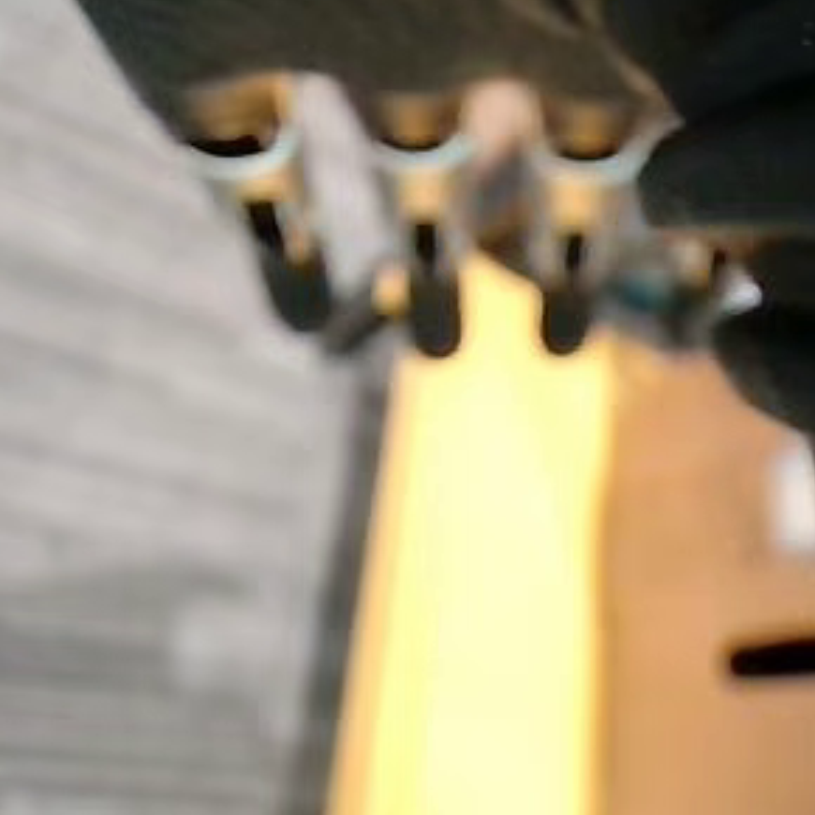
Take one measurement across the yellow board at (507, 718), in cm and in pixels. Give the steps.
True span ≈ 15.7 cm
Endpoints: (343, 714), (596, 721)
Span in the image = √((596 - 343)² + (721 - 714)²) = 253 px
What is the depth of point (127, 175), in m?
0.627
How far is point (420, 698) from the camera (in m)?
0.467
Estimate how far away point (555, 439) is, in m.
0.566
